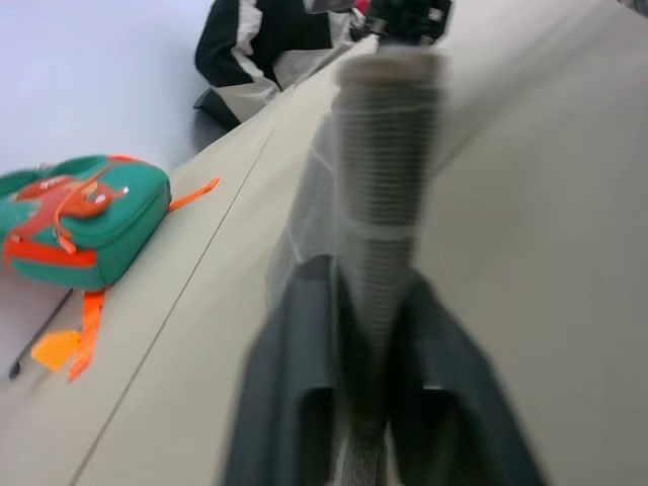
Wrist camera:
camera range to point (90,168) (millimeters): 684
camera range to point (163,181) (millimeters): 633
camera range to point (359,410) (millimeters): 69
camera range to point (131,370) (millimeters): 337
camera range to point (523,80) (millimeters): 274
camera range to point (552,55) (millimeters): 274
